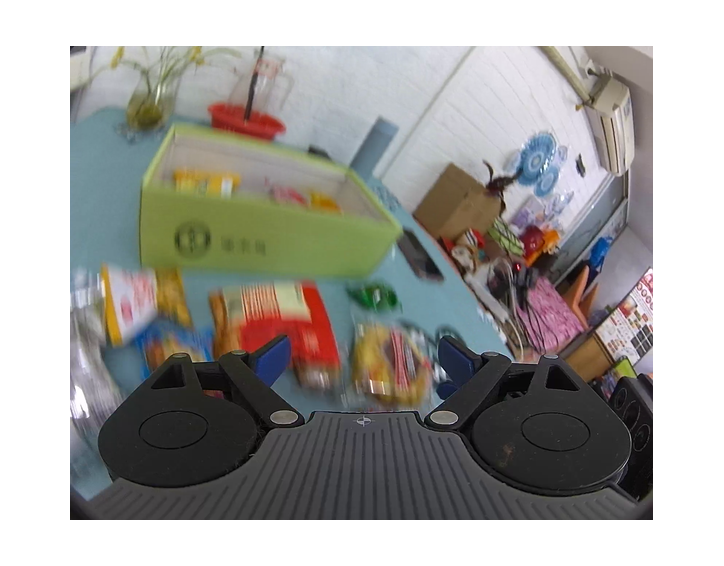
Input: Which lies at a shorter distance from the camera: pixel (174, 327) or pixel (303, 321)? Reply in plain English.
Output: That would be pixel (174, 327).
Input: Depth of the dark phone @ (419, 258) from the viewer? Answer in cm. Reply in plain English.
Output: Estimated at 51.0 centimetres.
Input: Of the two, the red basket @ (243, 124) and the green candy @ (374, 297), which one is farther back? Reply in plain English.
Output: The red basket, by depth.
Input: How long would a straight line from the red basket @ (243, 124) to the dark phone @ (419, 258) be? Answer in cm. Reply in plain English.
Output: ~42.5 centimetres
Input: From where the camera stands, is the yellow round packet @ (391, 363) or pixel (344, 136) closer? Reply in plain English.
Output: The yellow round packet @ (391, 363) is closer to the camera.
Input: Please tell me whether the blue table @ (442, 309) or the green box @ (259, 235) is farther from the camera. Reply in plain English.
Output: The blue table is further.
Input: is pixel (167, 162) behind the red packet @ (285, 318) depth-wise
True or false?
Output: True
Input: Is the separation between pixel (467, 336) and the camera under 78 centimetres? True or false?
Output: True
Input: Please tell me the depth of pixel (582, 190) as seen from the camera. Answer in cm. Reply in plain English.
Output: Roughly 140.5 centimetres.
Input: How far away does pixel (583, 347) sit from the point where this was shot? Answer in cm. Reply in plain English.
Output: About 189.7 centimetres.
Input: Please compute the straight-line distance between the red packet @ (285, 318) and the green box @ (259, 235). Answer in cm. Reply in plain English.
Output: Roughly 8.2 centimetres in a straight line.
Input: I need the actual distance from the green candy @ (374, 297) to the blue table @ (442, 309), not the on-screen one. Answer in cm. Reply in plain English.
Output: Close to 16.9 centimetres.
